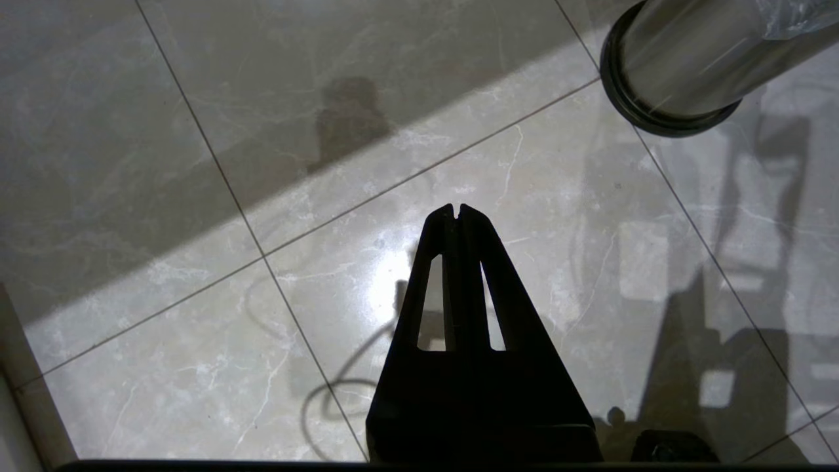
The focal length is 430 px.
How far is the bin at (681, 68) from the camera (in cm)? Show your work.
Real size ≈ 24.1 cm
Edge pixels: (599, 68), (791, 68)
Apparent size = 791 - 599 = 192 px
Distance = focal length × real size / apparent size = 430 × 24.1 / 192 = 54.0 cm
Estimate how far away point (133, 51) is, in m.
0.662
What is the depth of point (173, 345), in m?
0.621
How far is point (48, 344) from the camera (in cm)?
63.0
